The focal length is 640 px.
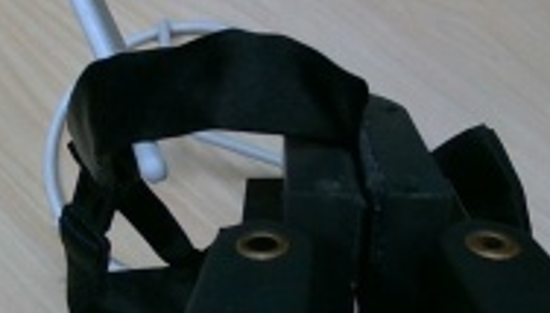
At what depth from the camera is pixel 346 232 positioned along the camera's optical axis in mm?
82

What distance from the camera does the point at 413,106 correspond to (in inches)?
12.45

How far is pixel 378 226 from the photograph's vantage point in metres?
0.080

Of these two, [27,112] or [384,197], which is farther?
[27,112]

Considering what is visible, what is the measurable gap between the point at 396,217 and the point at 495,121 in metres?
0.252

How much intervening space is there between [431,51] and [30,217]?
0.708 ft

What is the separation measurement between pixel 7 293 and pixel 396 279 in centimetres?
25.7

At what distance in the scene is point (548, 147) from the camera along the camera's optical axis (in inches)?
12.01

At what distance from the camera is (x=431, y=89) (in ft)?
1.047

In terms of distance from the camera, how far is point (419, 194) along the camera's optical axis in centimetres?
7.8

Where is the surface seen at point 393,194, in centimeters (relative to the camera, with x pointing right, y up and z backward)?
(1.4, -0.5, -7.8)

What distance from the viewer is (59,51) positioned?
1.109ft

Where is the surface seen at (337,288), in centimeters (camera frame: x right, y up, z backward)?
(0.8, -1.7, -8.4)

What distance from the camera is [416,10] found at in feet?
1.101

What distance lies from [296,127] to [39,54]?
279mm

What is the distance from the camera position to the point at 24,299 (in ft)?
0.960

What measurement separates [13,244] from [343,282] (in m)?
0.256

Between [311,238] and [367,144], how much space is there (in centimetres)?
1.9

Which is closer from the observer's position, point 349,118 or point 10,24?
point 349,118

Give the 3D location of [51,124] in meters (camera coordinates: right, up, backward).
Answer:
(-0.113, 0.017, -0.322)

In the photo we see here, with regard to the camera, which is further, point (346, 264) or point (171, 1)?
point (171, 1)
